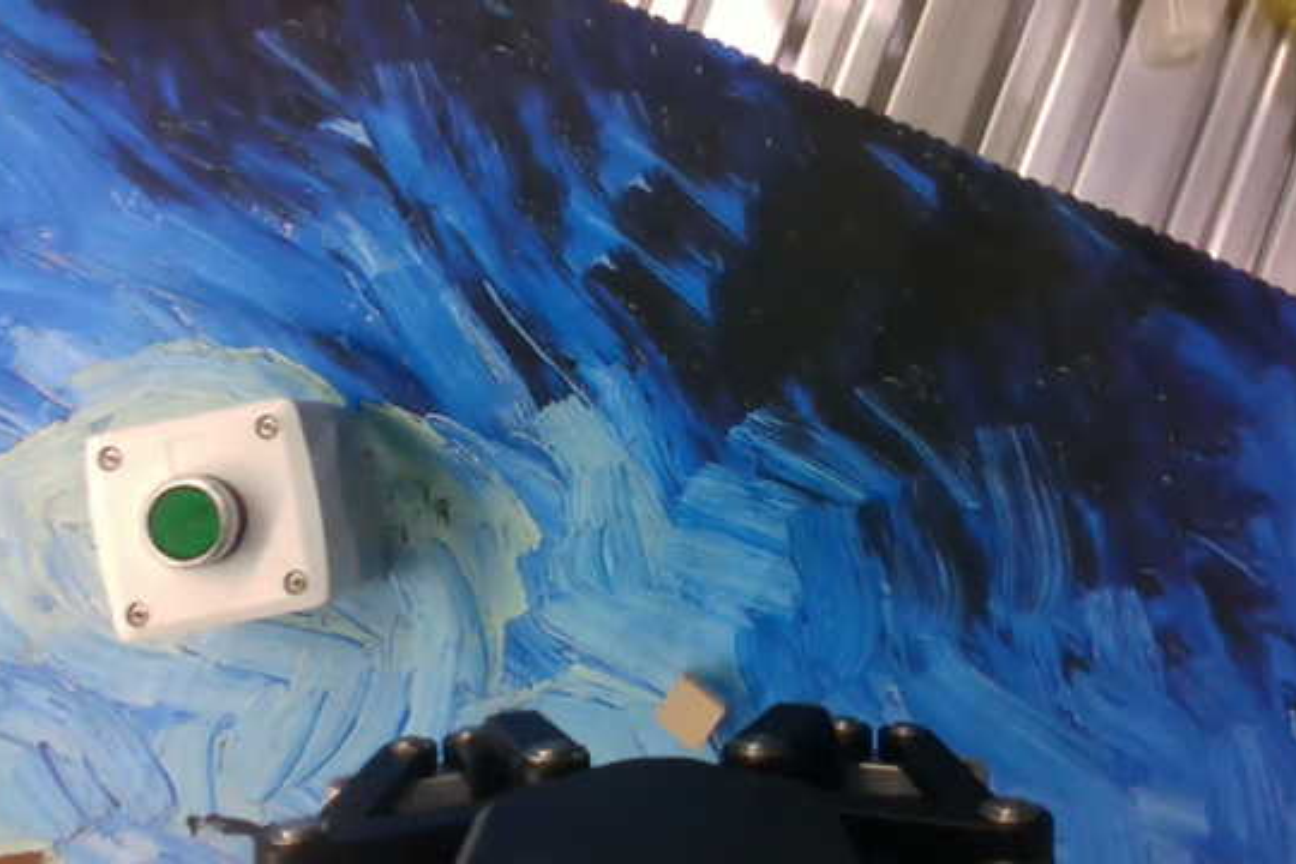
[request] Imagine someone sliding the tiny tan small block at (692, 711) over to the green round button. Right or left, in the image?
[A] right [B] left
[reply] [B] left
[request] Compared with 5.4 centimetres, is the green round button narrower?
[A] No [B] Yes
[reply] [B] Yes
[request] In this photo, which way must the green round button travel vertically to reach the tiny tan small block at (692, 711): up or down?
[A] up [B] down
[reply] [B] down
